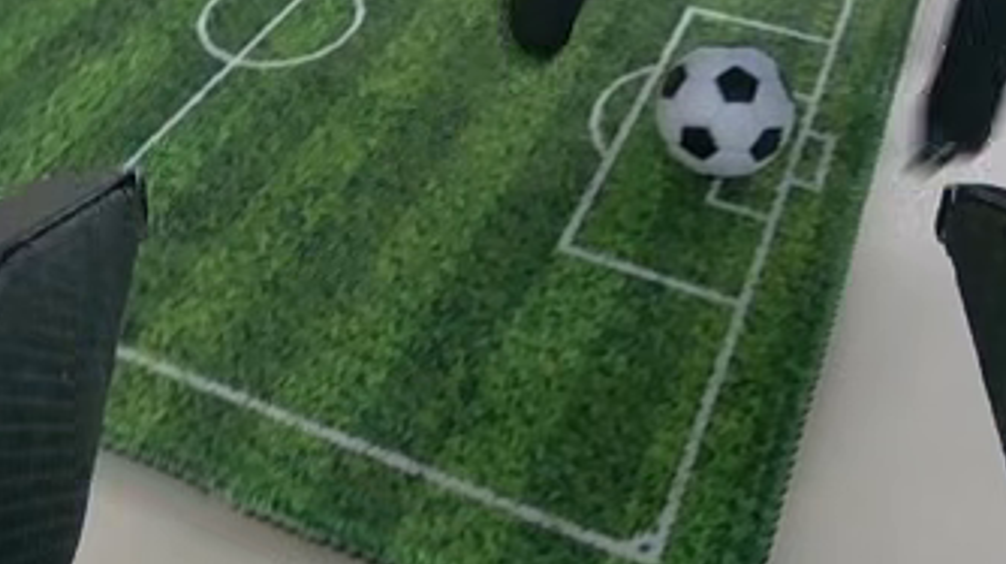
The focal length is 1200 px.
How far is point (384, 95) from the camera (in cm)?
22.0
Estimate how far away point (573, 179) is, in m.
0.201
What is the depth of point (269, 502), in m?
0.150
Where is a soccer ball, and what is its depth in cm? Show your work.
Position in the image: (727, 110)
Opposite edges: (655, 113), (796, 113)
Size in pixels = 796 - 655 = 141 px
Real size ≈ 2.3 cm
Depth = focal length × real size / size in pixels = 1200 × 2.3 / 141 = 19.6 cm
